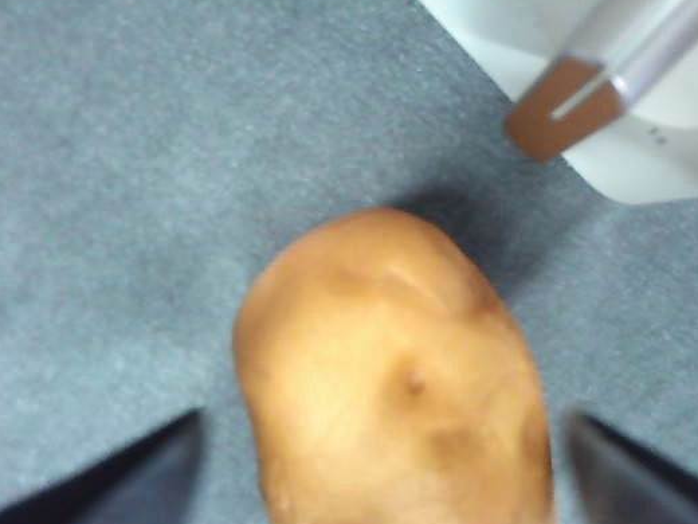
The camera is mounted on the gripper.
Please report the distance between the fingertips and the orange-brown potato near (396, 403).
About 33mm straight-line.

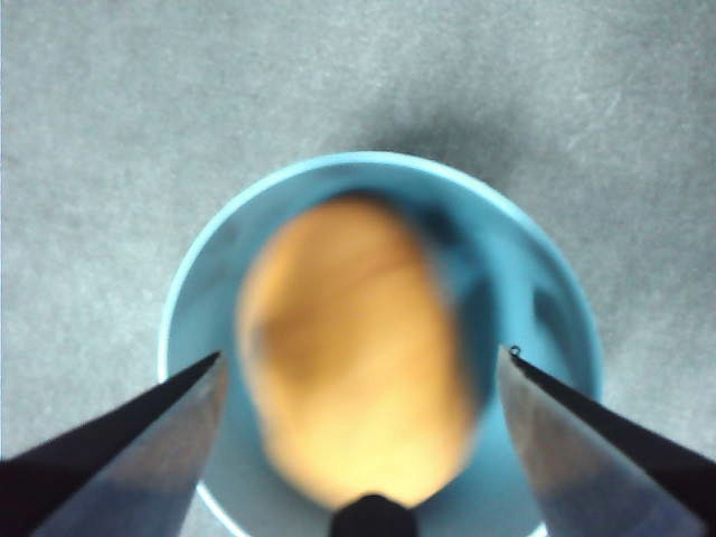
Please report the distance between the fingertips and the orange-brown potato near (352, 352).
About 5mm straight-line.

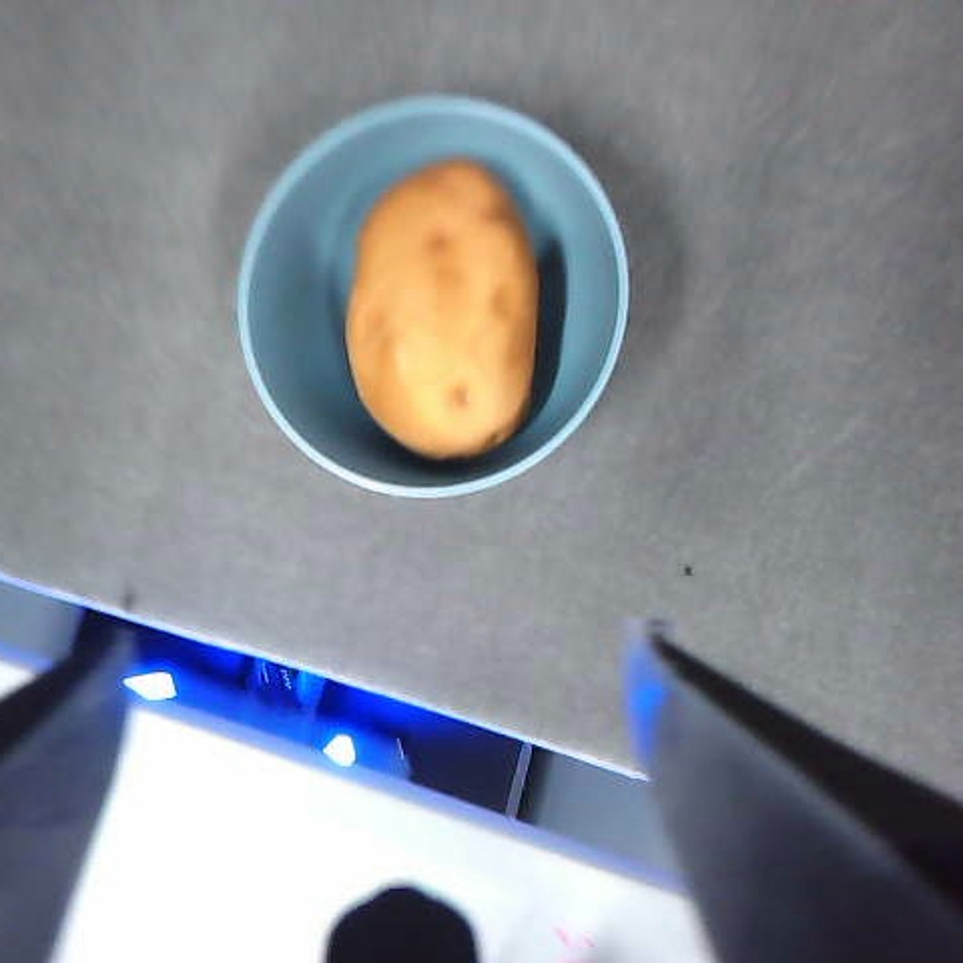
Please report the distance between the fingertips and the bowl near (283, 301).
About 193mm straight-line.

